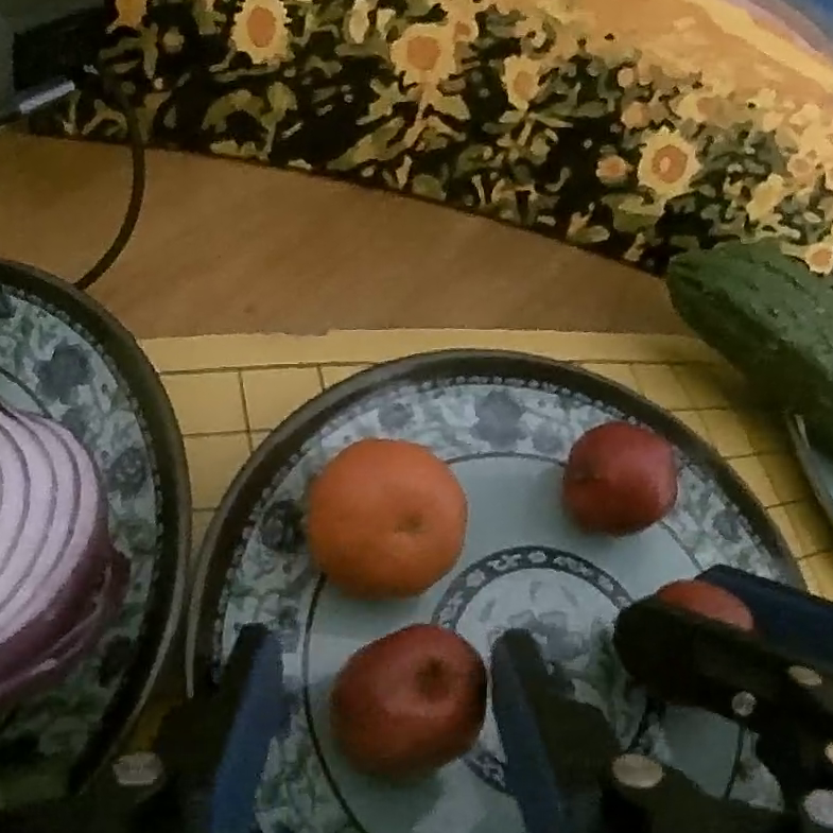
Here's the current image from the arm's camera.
1. If the camera were centred on the cucumber and should pan to centre the orange near (386,507), which pan direction would be an error, right or left?
Right
2. Switching this landscape shot to portrait by rotating it 90 degrees to the left, is the cucumber above or below the orange near (386,507)?
Above
3. Would rotating the camera to the right push the red fruit near (622,469) further from the centre of view?
No
